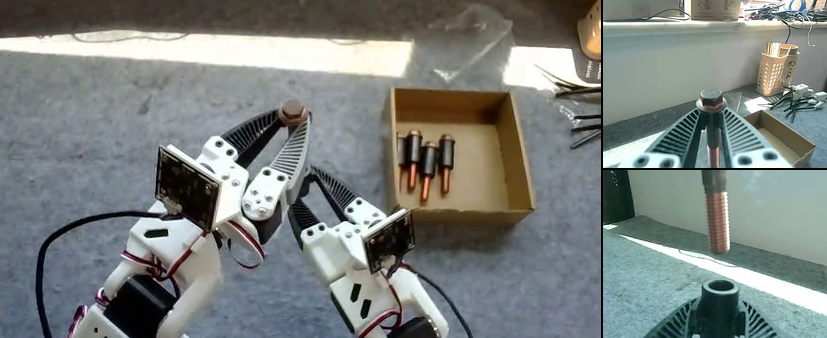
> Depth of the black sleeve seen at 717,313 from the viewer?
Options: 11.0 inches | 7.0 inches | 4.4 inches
4.4 inches
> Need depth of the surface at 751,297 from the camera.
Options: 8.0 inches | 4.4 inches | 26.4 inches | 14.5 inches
14.5 inches
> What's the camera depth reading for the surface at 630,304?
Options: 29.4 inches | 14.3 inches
14.3 inches
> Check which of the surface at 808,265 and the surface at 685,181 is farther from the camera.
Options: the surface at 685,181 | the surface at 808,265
the surface at 685,181
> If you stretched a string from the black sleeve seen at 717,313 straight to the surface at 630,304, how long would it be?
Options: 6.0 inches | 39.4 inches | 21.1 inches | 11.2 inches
11.2 inches
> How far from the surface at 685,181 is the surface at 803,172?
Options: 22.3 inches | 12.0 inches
12.0 inches
